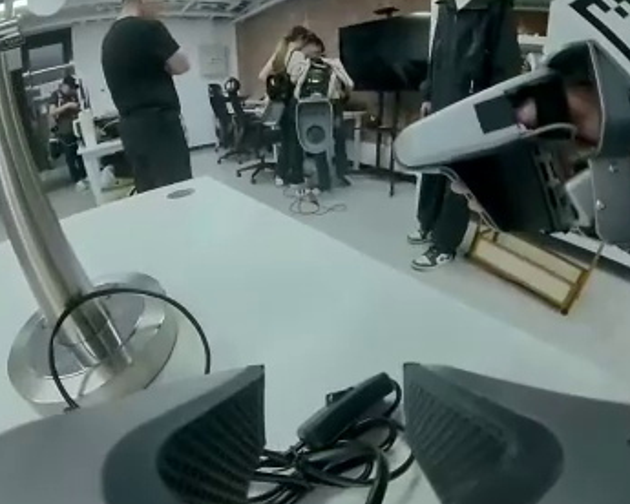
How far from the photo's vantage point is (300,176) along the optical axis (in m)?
2.750

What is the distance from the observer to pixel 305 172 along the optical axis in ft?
9.094

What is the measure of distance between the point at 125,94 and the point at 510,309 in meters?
2.192

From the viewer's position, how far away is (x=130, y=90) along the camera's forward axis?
1.051m

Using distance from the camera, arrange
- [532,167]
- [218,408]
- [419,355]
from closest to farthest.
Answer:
[218,408], [532,167], [419,355]

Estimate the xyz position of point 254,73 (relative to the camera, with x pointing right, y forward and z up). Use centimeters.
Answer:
(-109.8, 422.4, 309.9)

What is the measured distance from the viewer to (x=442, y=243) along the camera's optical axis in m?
1.577

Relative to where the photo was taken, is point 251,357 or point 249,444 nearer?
point 249,444

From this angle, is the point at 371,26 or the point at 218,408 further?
the point at 371,26

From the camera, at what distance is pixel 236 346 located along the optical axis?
0.218 m

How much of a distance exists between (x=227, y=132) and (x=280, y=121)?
1642 millimetres

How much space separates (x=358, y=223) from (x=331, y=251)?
180.6cm

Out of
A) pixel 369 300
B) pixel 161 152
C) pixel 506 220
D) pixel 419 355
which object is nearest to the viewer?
pixel 506 220

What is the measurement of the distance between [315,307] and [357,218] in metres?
1.986

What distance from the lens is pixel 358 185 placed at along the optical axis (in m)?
2.834

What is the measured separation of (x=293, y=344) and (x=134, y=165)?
5.003 ft

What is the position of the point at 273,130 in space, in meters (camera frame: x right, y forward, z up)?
(-0.418, 2.500, 1.171)

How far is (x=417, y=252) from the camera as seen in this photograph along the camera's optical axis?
1.734 metres

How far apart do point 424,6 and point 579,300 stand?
289.7 cm

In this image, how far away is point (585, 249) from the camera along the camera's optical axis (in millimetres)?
1542

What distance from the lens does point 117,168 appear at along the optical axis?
230.1 cm

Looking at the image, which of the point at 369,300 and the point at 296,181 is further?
the point at 296,181

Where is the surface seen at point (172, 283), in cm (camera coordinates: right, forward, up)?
(-15.9, 29.1, -3.7)
